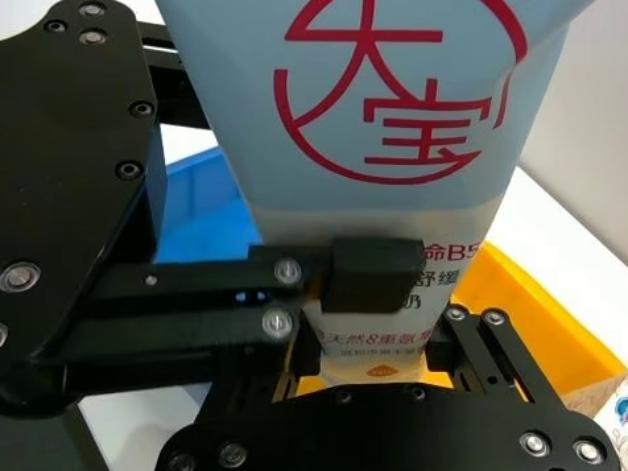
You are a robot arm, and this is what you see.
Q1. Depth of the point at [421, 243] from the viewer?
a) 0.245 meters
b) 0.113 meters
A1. b)

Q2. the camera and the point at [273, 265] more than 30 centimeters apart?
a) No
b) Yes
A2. a)

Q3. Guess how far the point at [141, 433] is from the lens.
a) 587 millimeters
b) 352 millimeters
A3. b)

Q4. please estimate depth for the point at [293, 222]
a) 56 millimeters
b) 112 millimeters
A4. b)

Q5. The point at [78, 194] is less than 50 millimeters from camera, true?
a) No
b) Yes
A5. a)

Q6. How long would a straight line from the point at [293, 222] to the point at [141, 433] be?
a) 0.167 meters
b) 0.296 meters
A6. b)

